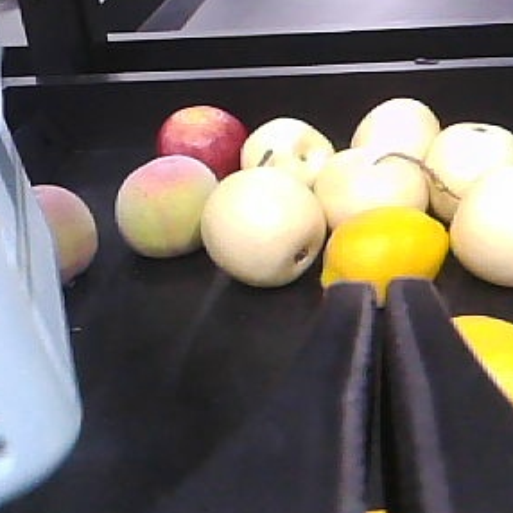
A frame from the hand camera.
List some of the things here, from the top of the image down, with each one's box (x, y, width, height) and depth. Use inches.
1. red apple: [156, 104, 92, 75]; 28.8 in
2. pink peach: [115, 154, 102, 104]; 25.5 in
3. pink peach: [34, 185, 65, 100]; 25.0 in
4. yellow lemon: [321, 206, 127, 97]; 22.5 in

